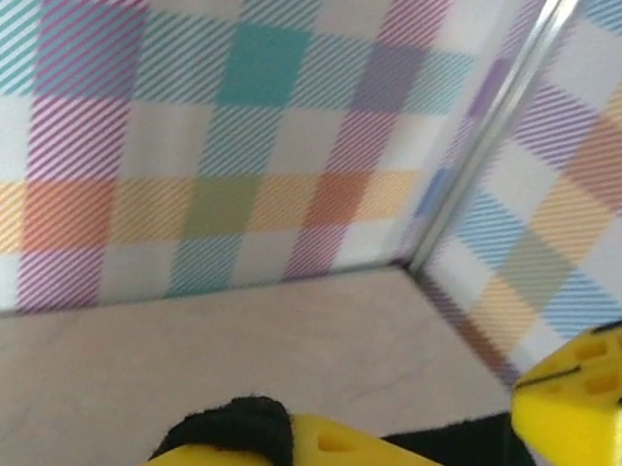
In three-dimensional space, how far apart are the spot at pixel (68, 242) and the spot at pixel (610, 81)?
Options: 42.6 centimetres | 65.5 centimetres
Answer: 65.5 centimetres
Judging from the image, how far is the spot at pixel (152, 226) from the spot at pixel (568, 406)?
Options: 250.1 centimetres | 54.1 centimetres | 116.3 centimetres | 537.7 centimetres
Answer: 54.1 centimetres
How far back from the lens is the spot at pixel (42, 351)?
Options: 59.1 centimetres | 22.7 centimetres | 95.2 centimetres | 36.6 centimetres
Answer: 59.1 centimetres
how far away is the spot at pixel (147, 307) from the camera in this shot
Options: 68.9 centimetres | 40.3 centimetres
Answer: 68.9 centimetres
Need to know if the spot at pixel (607, 316) is further from the camera than the spot at pixel (152, 226).
Options: No | Yes
Answer: Yes
camera to the spot at pixel (568, 406) distance pls
Options: 17.2 centimetres | 25.9 centimetres
Answer: 17.2 centimetres
